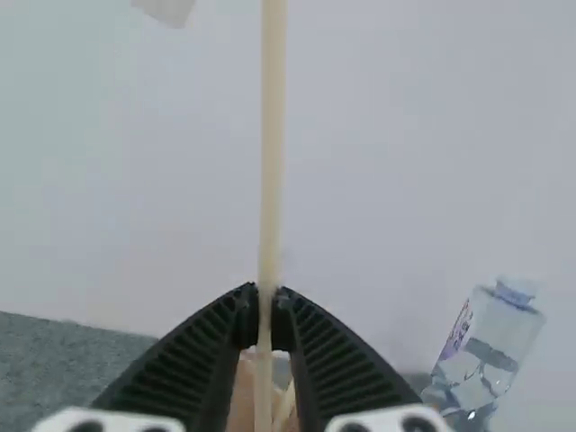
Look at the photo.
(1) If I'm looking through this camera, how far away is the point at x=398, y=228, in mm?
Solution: 467 mm.
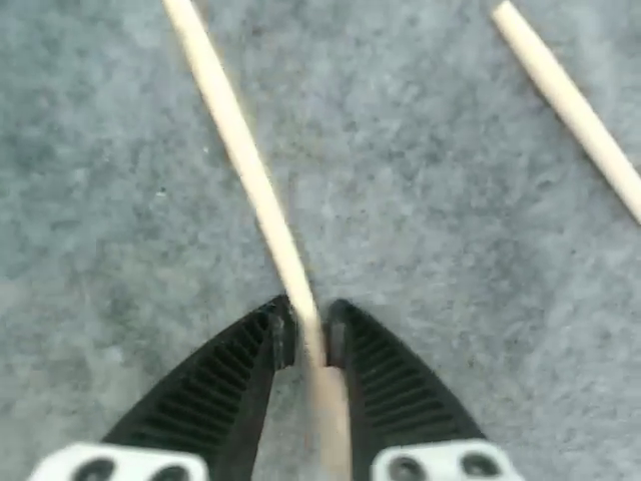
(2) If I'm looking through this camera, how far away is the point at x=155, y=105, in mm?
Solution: 119 mm.
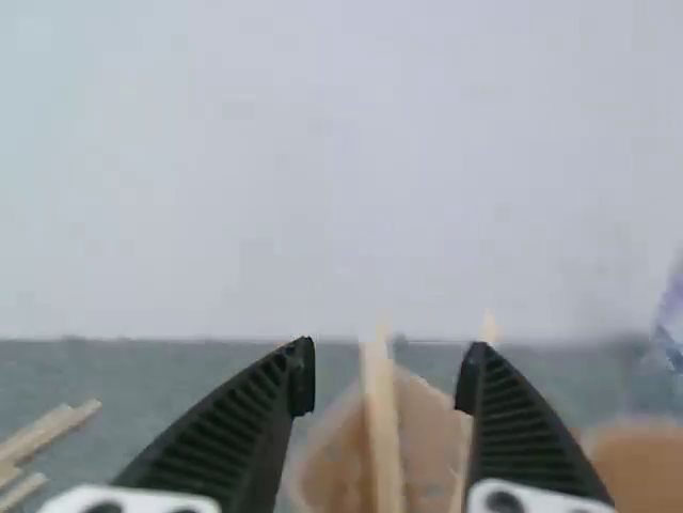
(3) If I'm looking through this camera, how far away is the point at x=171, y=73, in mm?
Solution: 358 mm.
